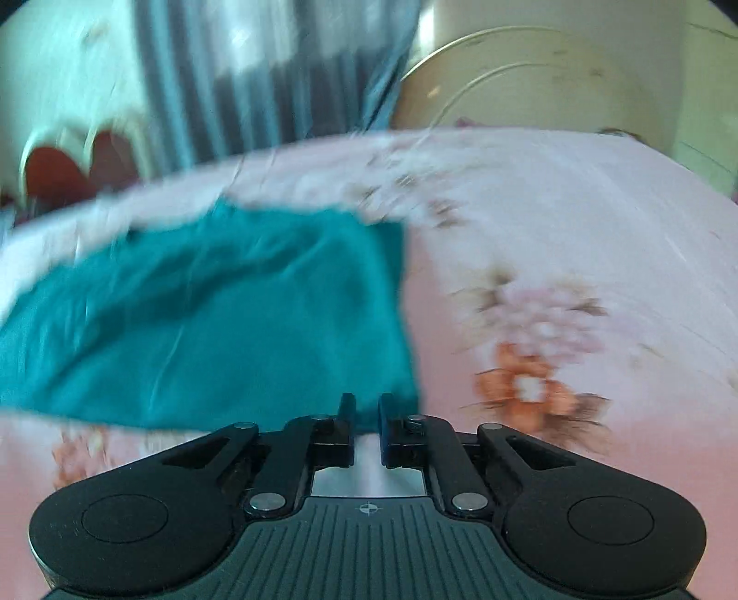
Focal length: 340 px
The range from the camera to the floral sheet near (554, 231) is 302mm.
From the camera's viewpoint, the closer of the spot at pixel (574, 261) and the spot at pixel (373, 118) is the spot at pixel (574, 261).
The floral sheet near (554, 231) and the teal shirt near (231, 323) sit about 308mm from each other.
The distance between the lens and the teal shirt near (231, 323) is 237mm.
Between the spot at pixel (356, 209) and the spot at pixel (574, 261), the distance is 233mm.
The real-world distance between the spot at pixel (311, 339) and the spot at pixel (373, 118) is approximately 1510mm.
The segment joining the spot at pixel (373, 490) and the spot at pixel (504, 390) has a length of 96mm.
